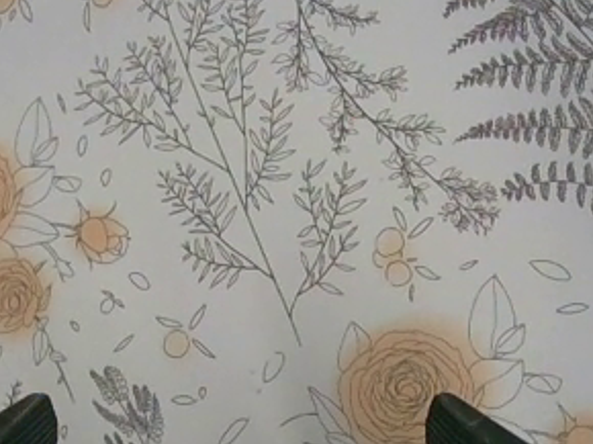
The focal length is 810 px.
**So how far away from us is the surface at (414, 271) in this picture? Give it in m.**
In this image, the depth of the surface at (414, 271) is roughly 0.257 m.

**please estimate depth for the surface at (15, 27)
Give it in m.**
From the lens, the surface at (15, 27) is about 0.303 m away.

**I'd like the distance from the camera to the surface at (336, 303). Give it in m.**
The surface at (336, 303) is at a depth of 0.258 m.

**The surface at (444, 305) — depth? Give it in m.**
From the lens, the surface at (444, 305) is about 0.253 m away.

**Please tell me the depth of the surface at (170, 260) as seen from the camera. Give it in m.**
In this image, the depth of the surface at (170, 260) is roughly 0.270 m.

